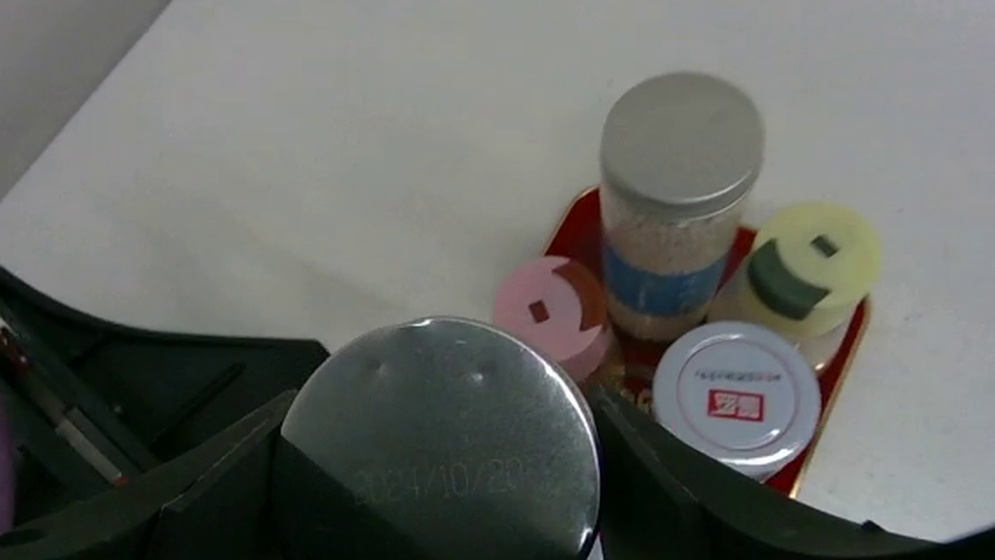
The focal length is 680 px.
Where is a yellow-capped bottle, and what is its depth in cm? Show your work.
Location: (813, 266)
Edges: (772, 330), (845, 206)
Apparent span = sqrt((845 - 772)^2 + (330 - 206)^2) = 144 px
Actual span: about 5.6 cm
Distance = focal length * actual span / apparent span = 680 * 5.6 / 144 = 26.4 cm
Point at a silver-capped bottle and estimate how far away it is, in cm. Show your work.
Location: (435, 475)
Edges: (273, 488), (598, 488)
Apparent span = 598 - 273 = 325 px
Actual span: about 5.3 cm
Distance = focal length * actual span / apparent span = 680 * 5.3 / 325 = 11.1 cm
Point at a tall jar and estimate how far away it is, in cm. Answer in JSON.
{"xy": [680, 189], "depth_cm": 24.0}
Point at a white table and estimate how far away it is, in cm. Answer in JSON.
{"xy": [435, 51], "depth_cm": 49.0}
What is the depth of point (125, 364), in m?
0.239
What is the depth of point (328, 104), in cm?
49.0
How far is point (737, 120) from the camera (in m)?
0.245
